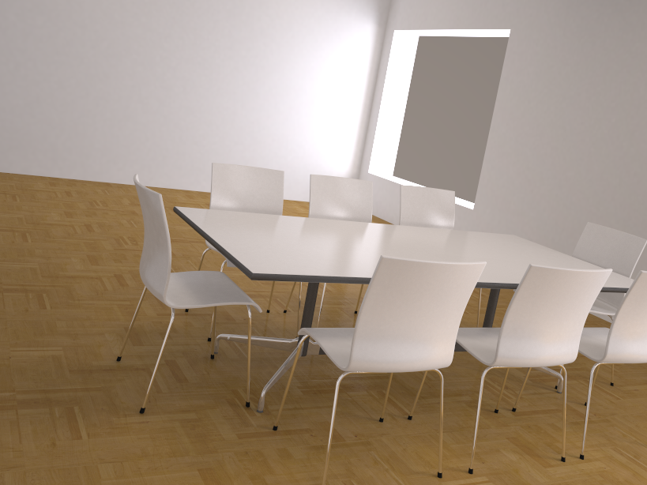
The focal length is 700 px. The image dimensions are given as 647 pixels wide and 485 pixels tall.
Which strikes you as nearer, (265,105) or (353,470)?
(353,470)

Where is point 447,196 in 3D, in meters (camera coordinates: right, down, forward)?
(0.90, -0.33, 5.04)

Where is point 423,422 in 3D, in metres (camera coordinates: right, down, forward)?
(0.48, 0.86, 3.38)

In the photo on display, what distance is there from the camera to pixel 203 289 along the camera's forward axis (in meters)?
3.23

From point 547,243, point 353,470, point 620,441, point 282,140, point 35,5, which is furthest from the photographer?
point 282,140

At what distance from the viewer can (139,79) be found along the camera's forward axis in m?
8.13

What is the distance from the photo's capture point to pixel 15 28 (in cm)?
744

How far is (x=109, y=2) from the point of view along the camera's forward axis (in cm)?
776

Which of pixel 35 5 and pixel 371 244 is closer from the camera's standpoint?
pixel 371 244

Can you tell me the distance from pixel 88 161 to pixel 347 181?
451cm

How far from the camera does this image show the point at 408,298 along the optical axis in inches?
101

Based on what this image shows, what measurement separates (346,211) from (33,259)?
217cm

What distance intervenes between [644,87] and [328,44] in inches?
175

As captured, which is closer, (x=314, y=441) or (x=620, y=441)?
(x=314, y=441)

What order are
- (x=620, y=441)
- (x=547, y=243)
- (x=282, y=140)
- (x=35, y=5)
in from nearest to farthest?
1. (x=620, y=441)
2. (x=547, y=243)
3. (x=35, y=5)
4. (x=282, y=140)

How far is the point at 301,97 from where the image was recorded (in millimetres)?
9058

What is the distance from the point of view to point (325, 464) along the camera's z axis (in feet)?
8.70

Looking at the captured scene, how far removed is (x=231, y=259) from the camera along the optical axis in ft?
9.57

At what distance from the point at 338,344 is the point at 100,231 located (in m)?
3.66

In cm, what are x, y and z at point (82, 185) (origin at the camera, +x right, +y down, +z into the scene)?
(-268, -64, 784)

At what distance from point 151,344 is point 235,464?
1.19 meters

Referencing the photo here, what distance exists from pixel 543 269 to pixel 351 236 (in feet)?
4.07

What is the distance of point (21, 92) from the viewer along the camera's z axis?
25.0 ft
